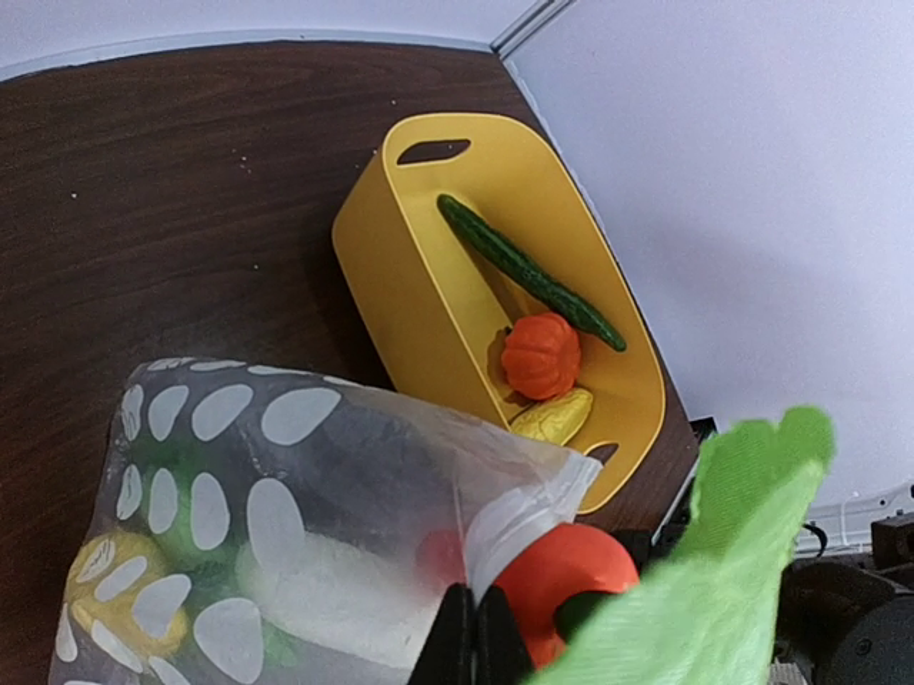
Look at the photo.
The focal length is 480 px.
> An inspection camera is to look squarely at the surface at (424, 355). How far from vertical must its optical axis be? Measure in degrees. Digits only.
84
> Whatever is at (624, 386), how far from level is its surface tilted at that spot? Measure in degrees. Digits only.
83
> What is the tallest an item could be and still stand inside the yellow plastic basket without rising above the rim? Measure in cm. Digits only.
11.4
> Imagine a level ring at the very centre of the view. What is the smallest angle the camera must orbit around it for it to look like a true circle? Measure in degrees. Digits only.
42
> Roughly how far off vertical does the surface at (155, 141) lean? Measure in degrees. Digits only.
90
